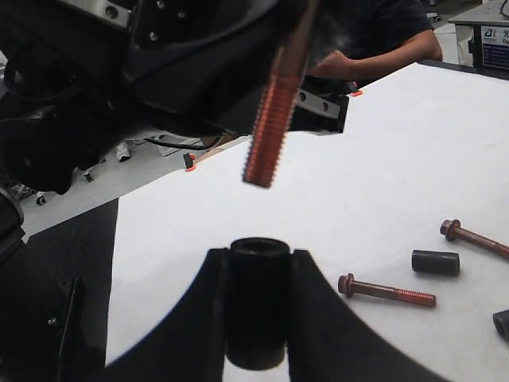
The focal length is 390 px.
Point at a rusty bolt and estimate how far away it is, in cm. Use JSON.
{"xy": [348, 286], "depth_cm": 32.4}
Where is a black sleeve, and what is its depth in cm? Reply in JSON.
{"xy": [400, 19], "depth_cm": 99.0}
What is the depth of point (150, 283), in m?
0.427
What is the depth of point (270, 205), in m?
0.485
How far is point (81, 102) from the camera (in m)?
0.207
